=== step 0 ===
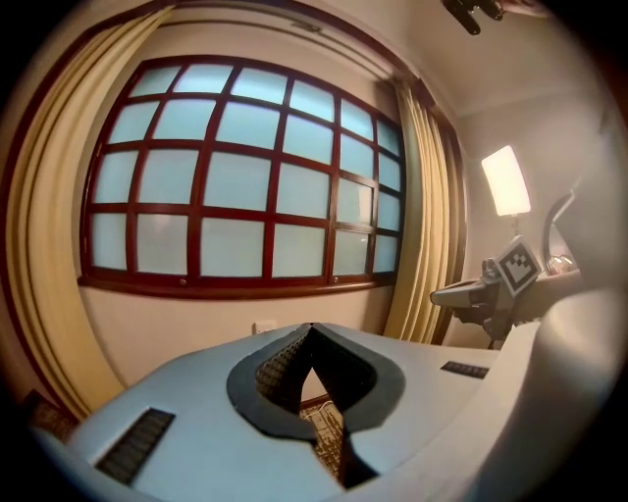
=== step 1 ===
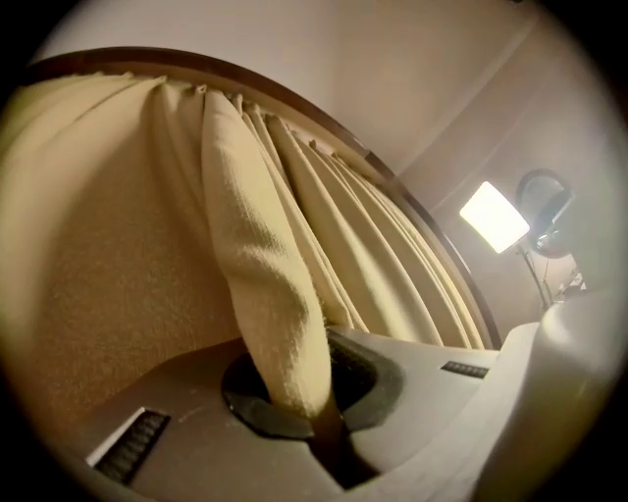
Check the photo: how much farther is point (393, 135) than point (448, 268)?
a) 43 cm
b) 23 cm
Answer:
a)
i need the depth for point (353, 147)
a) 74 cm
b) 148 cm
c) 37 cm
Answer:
a)
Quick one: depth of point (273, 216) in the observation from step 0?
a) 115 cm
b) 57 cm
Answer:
b)
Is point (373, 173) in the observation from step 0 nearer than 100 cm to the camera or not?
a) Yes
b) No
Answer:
a)
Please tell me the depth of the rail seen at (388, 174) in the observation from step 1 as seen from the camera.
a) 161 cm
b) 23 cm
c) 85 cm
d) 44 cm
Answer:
c)
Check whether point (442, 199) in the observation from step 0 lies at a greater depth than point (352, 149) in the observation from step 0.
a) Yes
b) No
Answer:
a)
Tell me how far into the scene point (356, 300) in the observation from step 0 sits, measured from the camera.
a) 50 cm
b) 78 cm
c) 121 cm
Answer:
b)
